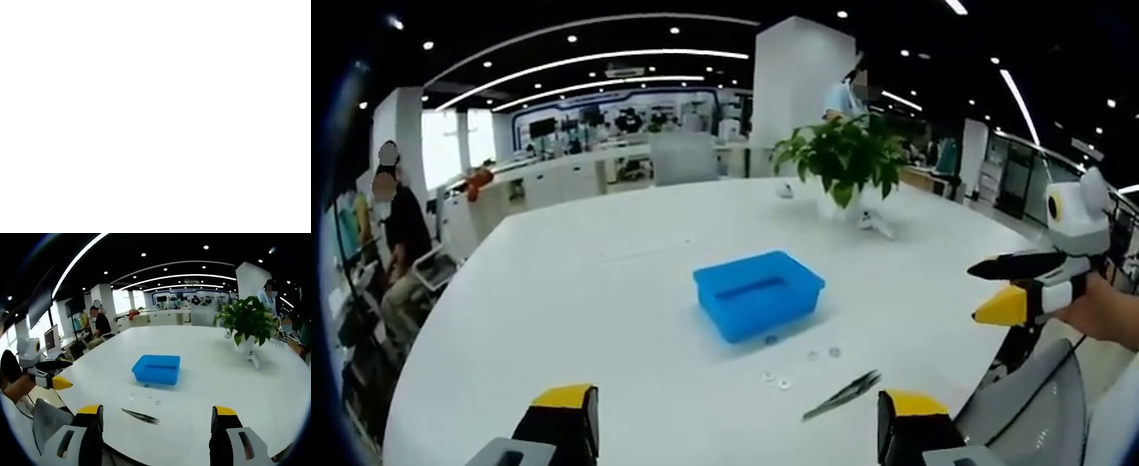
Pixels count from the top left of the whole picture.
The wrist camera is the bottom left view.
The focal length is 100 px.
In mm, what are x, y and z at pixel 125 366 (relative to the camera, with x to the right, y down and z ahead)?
(-156, 50, 496)

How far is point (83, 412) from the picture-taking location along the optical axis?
0.232ft

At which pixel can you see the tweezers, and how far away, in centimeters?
(140, 415), 25.6 centimeters

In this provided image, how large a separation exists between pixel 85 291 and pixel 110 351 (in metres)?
4.696

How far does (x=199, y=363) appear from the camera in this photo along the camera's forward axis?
440mm

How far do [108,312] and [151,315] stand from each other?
2.018 m

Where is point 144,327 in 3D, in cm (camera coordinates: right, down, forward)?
(-14.6, -36.3, 122.6)

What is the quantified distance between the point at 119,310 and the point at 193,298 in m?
3.858

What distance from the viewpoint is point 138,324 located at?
128.70 inches

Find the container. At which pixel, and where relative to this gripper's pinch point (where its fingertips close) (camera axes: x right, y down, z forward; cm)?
(156, 369), offset (-0.5, -0.5, 31.2)

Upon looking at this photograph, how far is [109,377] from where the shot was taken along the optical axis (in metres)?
0.423

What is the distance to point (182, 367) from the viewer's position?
1.427ft

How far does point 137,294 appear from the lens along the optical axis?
5146mm

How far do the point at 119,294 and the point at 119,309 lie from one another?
883mm

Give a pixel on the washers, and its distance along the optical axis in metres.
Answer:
[151,398], 0.308 metres

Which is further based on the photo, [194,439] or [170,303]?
[170,303]

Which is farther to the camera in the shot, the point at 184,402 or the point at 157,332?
the point at 157,332

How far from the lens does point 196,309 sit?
1.480 meters

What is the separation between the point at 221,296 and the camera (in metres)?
3.719

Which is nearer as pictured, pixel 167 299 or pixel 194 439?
pixel 194 439
